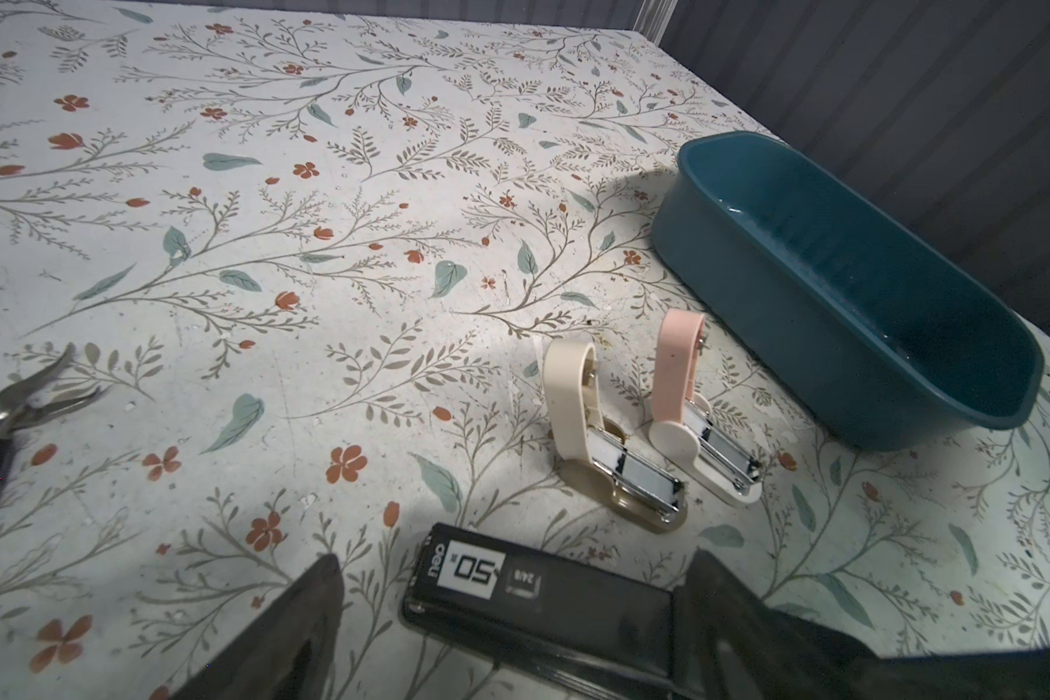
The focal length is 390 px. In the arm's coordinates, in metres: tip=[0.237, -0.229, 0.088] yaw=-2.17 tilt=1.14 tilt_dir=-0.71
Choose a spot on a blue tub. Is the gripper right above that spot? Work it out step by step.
Blue tub: at (842, 278)
Spot straight below the gripper: (481, 602)
Error right in the picture ≈ 0.305 m
Error up in the picture ≈ 0.231 m
Picture right, in the arm's axes = (cos(yaw), sin(yaw)) = (cos(-2.17), sin(-2.17)) = (-0.564, -0.826)
Picture up, in the arm's axes = (-sin(yaw), cos(yaw)) = (0.826, -0.564)
Move = error right × picture right + error up × picture up = 0.305 × (-0.564, -0.826) + 0.231 × (0.826, -0.564) = (0.019, -0.382) m
Goal = tip + move = (0.237, -0.229) + (0.019, -0.382) = (0.256, -0.611) m
Distance to move = √(0.019² + (-0.382)²) = 0.382 m
Lined up (within 0.02 m)? 0.382 ≥ 0.02, so no
